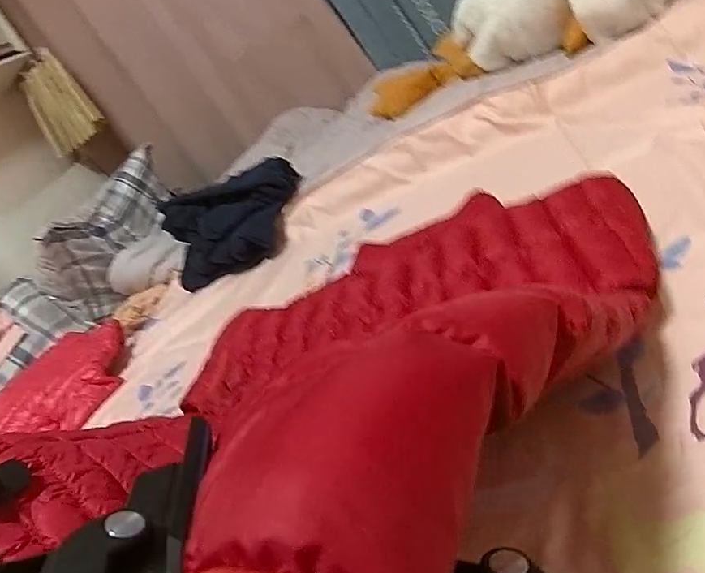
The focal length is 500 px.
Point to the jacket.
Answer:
[399,404]

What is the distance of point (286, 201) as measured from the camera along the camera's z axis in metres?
0.98

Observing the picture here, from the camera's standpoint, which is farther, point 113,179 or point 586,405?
point 113,179

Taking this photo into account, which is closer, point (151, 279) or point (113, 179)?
point (151, 279)

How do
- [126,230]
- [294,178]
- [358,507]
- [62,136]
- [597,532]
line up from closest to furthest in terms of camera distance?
[358,507], [597,532], [294,178], [126,230], [62,136]

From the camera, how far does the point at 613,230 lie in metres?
0.28

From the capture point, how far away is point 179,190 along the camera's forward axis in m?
1.86

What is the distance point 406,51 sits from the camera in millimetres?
1408

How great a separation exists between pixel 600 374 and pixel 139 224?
1437 millimetres

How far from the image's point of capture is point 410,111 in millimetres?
1021

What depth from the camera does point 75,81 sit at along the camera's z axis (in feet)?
4.93

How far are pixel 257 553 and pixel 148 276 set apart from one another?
1.17m

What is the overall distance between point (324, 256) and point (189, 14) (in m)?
1.21

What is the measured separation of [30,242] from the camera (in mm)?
1386

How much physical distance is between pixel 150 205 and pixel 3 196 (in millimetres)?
651

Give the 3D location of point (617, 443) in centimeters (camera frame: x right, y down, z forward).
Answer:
(14.6, 7.9, 23.1)

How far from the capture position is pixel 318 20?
139.4 centimetres

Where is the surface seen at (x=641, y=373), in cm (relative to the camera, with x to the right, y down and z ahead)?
(17.4, 4.8, 25.7)
